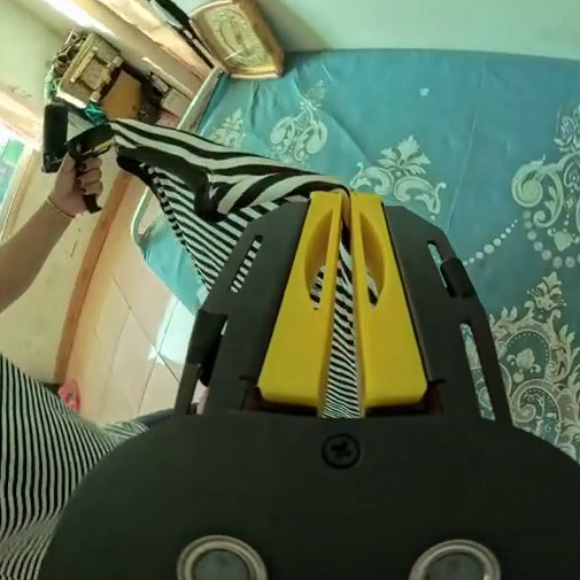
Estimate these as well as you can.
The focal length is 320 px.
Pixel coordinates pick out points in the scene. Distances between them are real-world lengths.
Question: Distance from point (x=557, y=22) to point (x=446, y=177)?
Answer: 0.341 m

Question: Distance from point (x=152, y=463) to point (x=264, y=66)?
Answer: 0.982 m

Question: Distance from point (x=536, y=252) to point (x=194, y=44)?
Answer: 1.264 m

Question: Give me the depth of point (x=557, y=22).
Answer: 0.263 m

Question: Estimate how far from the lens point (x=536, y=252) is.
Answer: 0.363 m

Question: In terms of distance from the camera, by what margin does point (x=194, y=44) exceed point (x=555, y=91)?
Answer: 0.610 m

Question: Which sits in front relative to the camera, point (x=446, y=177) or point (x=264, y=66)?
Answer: point (x=446, y=177)

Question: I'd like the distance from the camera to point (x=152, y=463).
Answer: 0.053 m

